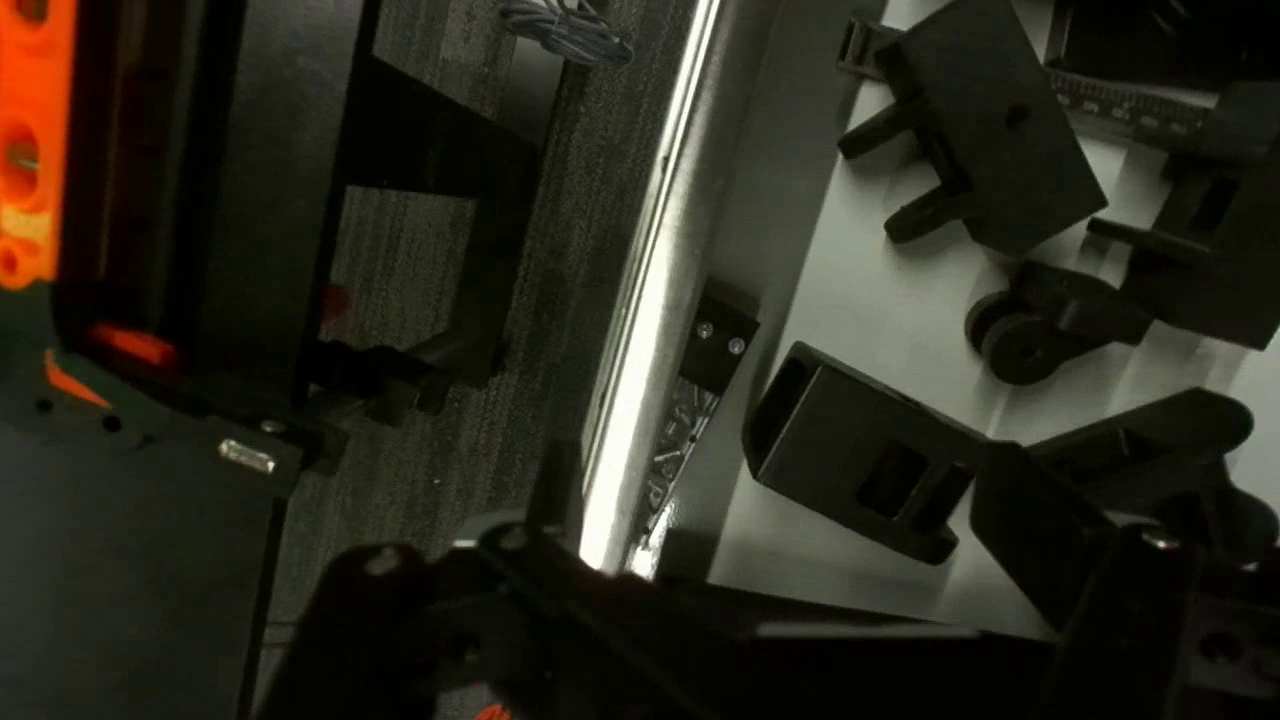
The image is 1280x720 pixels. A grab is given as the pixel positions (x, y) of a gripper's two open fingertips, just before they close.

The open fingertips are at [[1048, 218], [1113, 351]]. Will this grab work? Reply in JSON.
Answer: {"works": false, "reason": "slips"}

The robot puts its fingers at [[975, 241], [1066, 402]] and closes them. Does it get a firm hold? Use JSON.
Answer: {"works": false, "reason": "blocked"}

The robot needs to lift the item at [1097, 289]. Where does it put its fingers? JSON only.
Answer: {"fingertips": [[987, 400], [1066, 239]]}

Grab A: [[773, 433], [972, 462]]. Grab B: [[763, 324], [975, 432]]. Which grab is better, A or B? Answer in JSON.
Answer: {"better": "B", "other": "finger_hits_object"}

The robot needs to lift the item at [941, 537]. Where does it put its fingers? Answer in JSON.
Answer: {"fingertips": [[815, 518], [912, 359]]}

